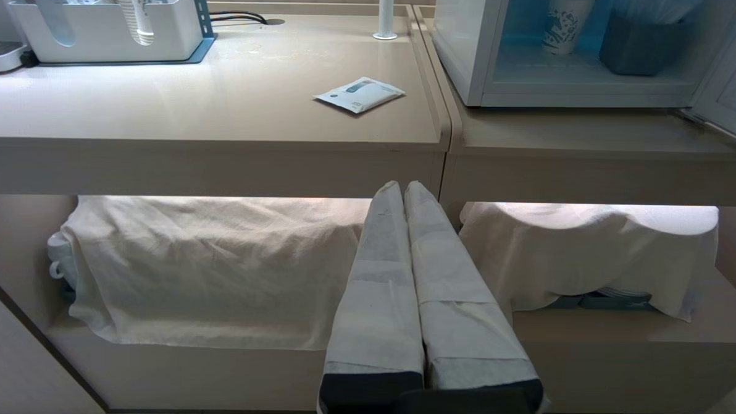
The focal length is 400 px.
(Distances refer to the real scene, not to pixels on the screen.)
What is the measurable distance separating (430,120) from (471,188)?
0.394 feet

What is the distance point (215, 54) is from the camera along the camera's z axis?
0.830 m

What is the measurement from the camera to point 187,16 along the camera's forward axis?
2.597ft

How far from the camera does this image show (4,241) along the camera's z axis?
30.49 inches

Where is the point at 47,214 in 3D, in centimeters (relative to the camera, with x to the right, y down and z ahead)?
(-70.1, 1.6, 87.1)

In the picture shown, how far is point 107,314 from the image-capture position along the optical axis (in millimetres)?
887

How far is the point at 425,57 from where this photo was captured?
2.489 feet

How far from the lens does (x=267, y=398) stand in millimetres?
1043

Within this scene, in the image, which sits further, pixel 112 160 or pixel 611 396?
pixel 611 396

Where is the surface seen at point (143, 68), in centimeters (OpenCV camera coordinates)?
(-42.4, -26.0, 76.0)

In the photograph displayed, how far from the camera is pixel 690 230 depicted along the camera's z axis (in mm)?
806

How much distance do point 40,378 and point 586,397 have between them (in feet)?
4.541

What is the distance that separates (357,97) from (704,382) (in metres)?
1.130

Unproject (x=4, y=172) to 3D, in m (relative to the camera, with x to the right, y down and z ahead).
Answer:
(-0.537, -0.051, 0.589)

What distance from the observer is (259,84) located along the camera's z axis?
709 millimetres

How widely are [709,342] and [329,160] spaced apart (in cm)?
95.7

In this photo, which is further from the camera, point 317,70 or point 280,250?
point 280,250

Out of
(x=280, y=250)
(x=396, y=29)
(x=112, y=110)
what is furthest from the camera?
(x=396, y=29)

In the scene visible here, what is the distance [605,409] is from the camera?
1.103m

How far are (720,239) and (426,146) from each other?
0.993m

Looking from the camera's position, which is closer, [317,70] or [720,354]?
[317,70]

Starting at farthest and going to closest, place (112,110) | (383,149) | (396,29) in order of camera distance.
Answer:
(396,29) → (112,110) → (383,149)

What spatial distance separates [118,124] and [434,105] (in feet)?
1.516
